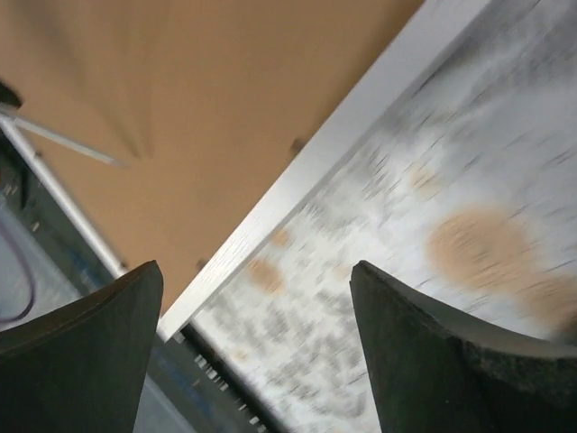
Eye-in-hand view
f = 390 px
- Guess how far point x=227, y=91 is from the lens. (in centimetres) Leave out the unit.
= 21.8
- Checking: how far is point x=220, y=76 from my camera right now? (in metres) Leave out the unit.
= 0.218
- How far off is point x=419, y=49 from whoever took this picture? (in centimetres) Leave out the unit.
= 16.2
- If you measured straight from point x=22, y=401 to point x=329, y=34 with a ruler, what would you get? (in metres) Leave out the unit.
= 0.174
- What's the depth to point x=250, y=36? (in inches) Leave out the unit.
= 7.8
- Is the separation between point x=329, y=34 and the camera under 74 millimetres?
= No.
